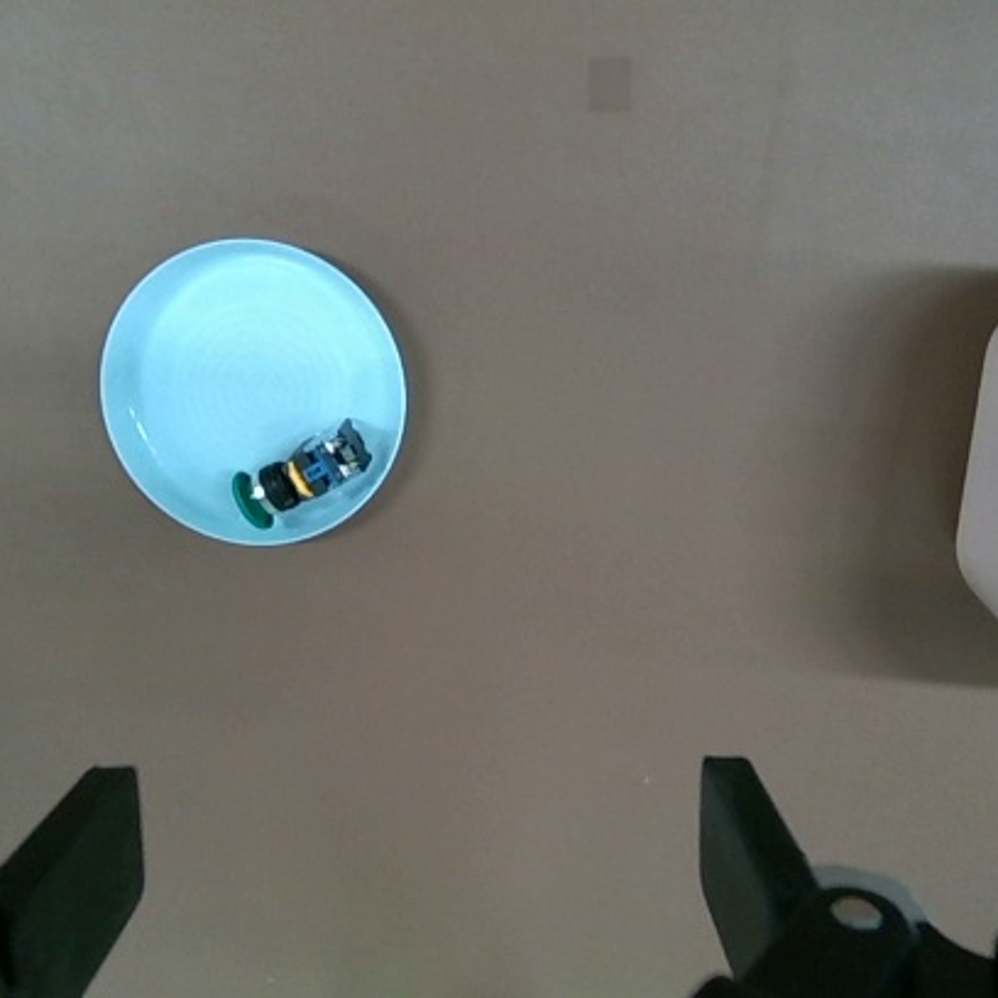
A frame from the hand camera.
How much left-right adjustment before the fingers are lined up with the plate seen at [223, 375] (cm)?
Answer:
Left 15.1 cm.
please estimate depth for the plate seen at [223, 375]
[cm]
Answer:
57.9 cm.
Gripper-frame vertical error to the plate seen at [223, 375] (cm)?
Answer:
Up 5.4 cm.
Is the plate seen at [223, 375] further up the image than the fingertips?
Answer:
Yes.
